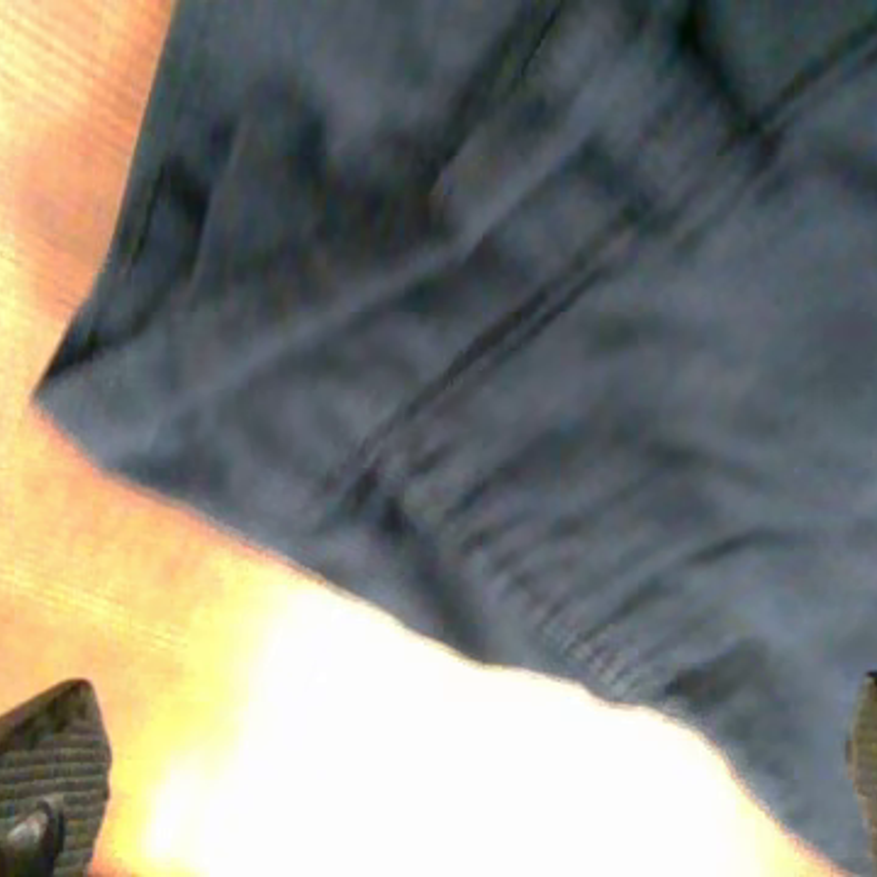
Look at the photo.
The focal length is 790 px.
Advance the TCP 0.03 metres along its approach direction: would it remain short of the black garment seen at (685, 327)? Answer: Yep.
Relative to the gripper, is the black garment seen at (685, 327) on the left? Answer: Nope.
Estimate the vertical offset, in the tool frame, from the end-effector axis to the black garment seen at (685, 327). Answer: Up 0.030 metres.
